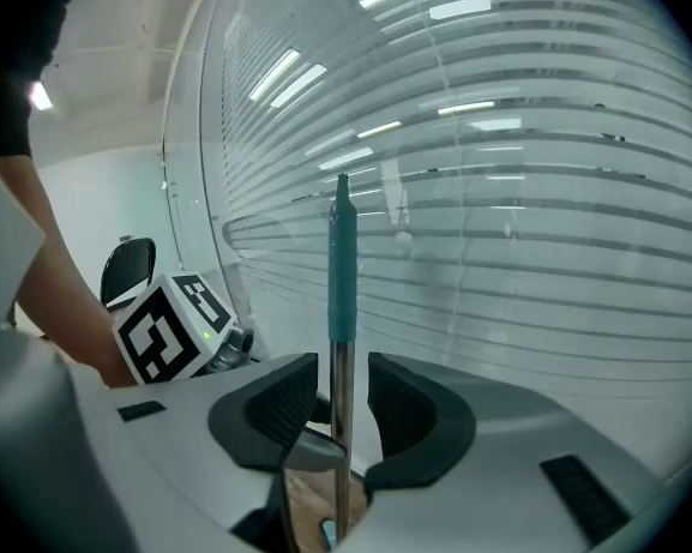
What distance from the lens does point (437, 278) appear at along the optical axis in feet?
0.475

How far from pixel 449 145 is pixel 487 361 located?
7.30 inches

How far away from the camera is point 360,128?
0.439ft

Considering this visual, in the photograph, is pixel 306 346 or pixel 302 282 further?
pixel 306 346

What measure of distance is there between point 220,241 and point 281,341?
0.320 meters

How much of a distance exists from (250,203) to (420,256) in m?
0.309

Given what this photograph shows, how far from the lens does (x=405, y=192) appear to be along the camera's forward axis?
0.441 feet

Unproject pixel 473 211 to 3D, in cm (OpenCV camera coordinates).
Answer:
(9.1, -4.5, 10.9)

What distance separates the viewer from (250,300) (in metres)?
0.464

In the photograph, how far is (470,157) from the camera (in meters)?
0.096

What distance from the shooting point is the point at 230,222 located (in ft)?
1.268

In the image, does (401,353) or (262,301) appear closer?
(401,353)

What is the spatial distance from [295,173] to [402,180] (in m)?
0.140

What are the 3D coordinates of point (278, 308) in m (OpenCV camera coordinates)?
(-0.139, 0.068, 0.361)

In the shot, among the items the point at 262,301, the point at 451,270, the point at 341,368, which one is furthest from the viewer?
the point at 262,301

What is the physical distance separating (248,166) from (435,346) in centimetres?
38.4

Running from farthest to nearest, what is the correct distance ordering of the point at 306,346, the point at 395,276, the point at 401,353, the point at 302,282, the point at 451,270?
1. the point at 306,346
2. the point at 302,282
3. the point at 401,353
4. the point at 395,276
5. the point at 451,270

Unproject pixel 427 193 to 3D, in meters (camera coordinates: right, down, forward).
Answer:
(0.063, -0.063, 0.124)

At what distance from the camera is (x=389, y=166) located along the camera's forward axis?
13.4 centimetres

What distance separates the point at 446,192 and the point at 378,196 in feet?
0.191

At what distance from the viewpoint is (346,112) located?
0.134m

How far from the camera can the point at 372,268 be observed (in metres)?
0.183
